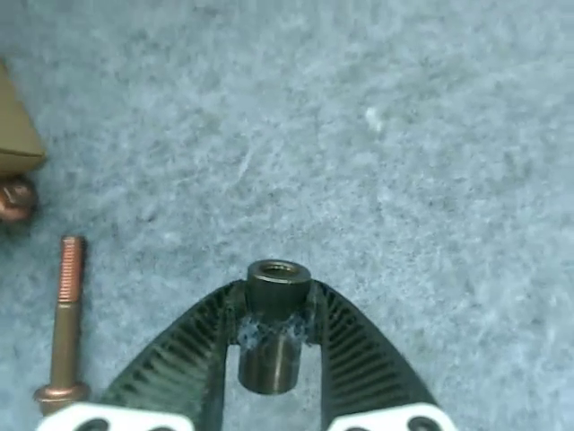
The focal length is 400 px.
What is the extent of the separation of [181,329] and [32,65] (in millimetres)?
151

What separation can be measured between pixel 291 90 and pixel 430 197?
0.069 m

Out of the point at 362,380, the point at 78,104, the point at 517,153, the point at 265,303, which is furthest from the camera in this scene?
the point at 78,104

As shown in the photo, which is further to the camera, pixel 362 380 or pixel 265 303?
pixel 265 303

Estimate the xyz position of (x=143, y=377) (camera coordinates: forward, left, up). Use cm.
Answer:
(8.3, 3.2, -3.3)

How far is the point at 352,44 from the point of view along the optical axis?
6.21 inches

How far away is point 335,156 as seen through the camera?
161 millimetres

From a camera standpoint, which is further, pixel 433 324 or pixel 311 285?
pixel 433 324

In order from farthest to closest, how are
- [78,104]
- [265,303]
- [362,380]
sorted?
1. [78,104]
2. [265,303]
3. [362,380]

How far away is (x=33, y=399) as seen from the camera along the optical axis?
0.185 m

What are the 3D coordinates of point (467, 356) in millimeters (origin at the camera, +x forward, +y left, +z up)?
(156, -66, -54)

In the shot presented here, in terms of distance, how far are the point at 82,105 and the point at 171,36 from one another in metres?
0.050

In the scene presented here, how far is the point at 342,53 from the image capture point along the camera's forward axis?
159 mm

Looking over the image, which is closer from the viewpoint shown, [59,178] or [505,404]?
[505,404]

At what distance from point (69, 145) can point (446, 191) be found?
160mm

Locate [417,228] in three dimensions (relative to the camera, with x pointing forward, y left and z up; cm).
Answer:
(15.7, -4.7, -0.5)

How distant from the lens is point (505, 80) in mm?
151

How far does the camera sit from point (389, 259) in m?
0.159

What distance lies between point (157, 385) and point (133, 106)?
0.128 meters

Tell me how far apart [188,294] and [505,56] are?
156 millimetres

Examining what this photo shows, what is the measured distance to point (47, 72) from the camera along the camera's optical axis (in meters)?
0.177

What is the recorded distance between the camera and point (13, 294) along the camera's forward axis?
7.29 inches

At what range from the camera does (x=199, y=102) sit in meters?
0.168
